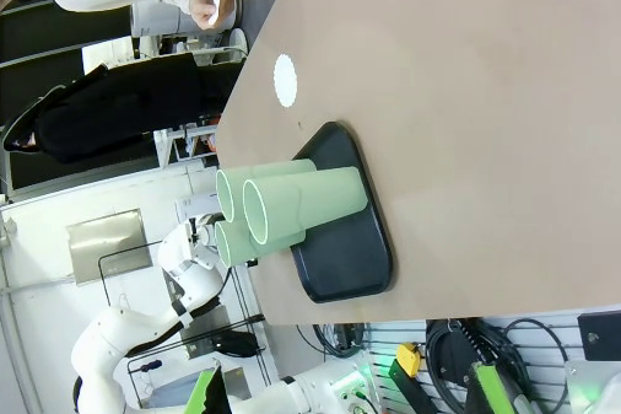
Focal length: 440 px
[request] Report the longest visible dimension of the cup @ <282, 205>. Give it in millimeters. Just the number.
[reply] 167
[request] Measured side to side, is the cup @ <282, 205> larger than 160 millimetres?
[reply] no
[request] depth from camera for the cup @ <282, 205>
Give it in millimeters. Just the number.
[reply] 546
